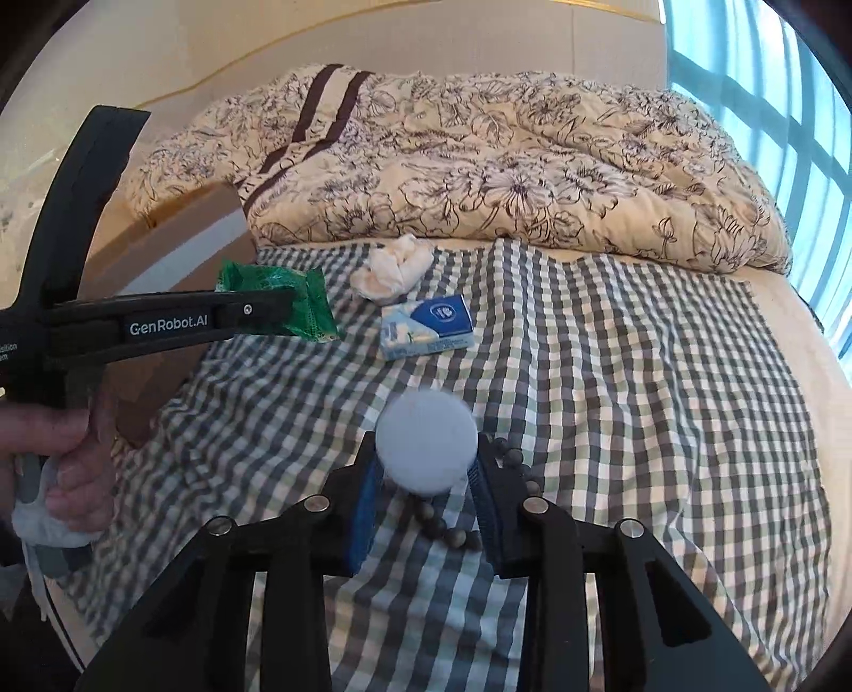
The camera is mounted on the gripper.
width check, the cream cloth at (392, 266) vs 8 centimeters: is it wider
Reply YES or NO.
NO
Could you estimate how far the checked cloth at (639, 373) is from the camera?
21.2 centimeters, roughly.
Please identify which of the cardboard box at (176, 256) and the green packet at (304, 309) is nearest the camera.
Going with the green packet.
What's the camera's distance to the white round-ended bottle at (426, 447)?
10.3 centimeters or so.
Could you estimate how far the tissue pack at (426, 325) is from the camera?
Around 24.9 centimeters.
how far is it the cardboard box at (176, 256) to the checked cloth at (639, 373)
Looks like 40.7 centimeters.
